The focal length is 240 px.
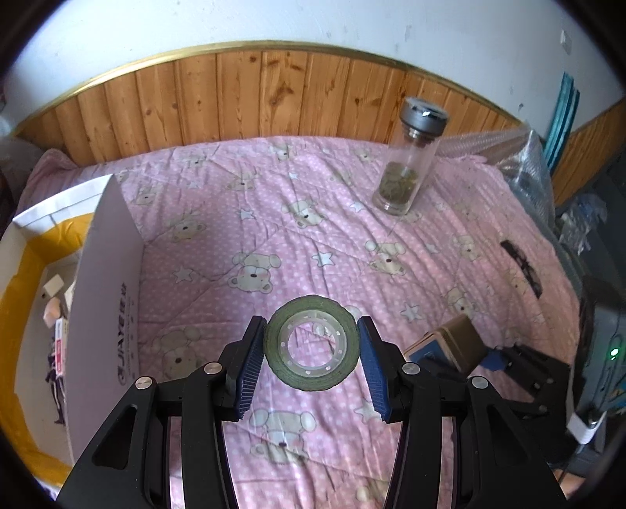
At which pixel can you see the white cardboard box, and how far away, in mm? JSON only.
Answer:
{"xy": [106, 274], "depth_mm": 160}

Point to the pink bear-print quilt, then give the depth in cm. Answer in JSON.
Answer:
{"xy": [313, 234], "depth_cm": 32.7}

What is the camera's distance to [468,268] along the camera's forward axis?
1.062 ft

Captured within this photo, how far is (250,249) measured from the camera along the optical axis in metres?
0.300

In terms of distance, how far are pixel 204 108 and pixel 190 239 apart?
31.8 centimetres

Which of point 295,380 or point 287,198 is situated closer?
point 295,380

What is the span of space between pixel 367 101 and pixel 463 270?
41.4 cm

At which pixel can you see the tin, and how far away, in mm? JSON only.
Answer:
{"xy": [455, 344], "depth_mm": 145}

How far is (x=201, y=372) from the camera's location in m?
0.073

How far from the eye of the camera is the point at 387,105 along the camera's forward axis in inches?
18.32

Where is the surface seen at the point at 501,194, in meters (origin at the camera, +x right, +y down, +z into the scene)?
(0.555, -0.190, 0.518)

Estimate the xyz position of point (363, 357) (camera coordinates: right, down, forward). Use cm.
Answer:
(2.5, 4.6, 10.4)

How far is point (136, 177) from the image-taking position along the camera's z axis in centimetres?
37.1

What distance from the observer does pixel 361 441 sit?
17.6 cm

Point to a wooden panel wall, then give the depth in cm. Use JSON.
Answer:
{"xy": [254, 94], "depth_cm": 40.6}

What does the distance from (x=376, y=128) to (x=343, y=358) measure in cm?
56.7

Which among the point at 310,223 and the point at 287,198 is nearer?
the point at 310,223

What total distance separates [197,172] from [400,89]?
0.481 meters

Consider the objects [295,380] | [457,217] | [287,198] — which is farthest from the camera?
[457,217]

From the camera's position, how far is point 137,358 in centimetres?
18.7

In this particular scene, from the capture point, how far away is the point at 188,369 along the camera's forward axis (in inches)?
7.84
